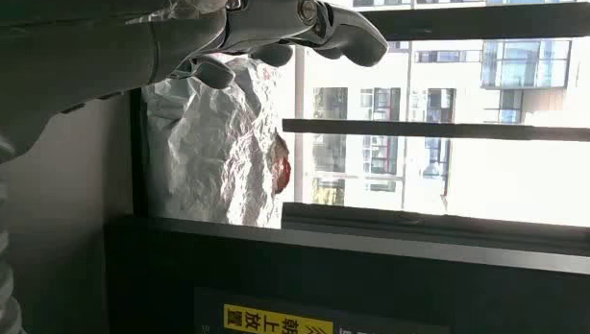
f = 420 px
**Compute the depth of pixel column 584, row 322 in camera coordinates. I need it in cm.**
About 24.5cm.

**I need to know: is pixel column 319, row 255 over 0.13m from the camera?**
Yes.

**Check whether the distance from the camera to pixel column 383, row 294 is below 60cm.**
Yes.

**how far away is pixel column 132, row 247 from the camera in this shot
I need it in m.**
About 0.326m.

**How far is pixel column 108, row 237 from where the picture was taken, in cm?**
About 33.1cm.

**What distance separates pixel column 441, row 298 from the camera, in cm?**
About 26.3cm.

